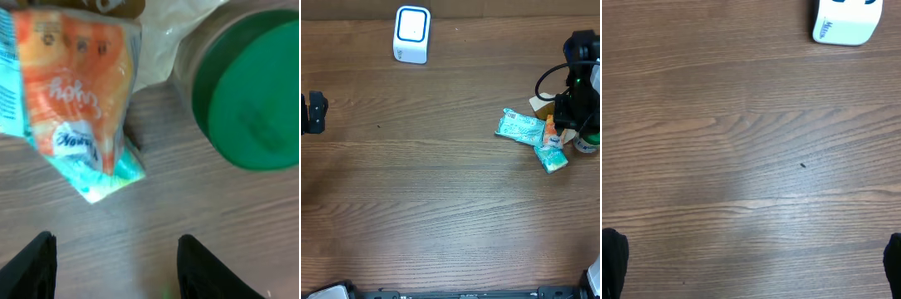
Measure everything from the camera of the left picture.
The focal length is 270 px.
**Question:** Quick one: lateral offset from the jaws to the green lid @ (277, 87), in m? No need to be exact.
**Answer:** 0.06 metres to the right

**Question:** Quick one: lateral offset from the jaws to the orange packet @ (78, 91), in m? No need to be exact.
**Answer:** 0.02 metres to the left

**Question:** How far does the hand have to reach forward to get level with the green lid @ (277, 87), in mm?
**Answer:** 32 millimetres

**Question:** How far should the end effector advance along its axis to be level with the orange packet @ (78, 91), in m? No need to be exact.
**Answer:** 0.05 metres

